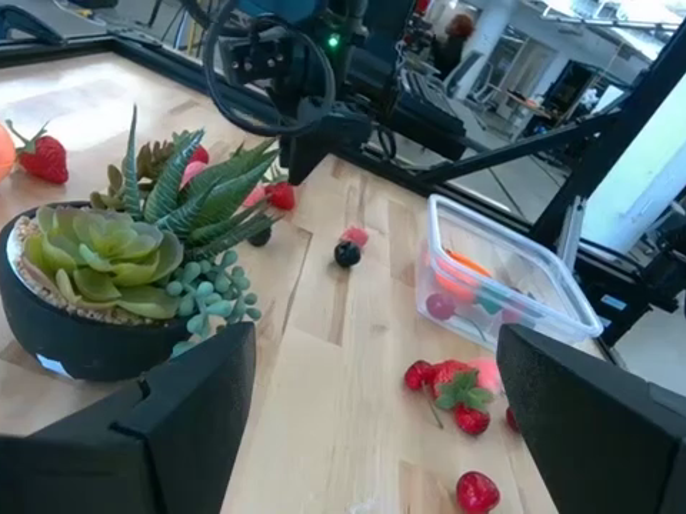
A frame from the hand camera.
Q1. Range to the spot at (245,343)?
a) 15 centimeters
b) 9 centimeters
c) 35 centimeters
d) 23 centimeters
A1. b) 9 centimeters

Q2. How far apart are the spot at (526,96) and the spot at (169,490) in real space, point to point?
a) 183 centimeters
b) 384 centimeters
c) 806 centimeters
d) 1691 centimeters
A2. b) 384 centimeters

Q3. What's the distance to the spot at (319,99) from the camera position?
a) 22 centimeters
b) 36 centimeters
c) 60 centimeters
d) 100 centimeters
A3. b) 36 centimeters

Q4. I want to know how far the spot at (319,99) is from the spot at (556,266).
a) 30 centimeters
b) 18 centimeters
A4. a) 30 centimeters

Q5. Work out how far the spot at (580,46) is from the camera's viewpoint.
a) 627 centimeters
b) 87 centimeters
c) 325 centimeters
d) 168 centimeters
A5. c) 325 centimeters

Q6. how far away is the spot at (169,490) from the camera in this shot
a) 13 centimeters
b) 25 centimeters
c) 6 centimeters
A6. c) 6 centimeters

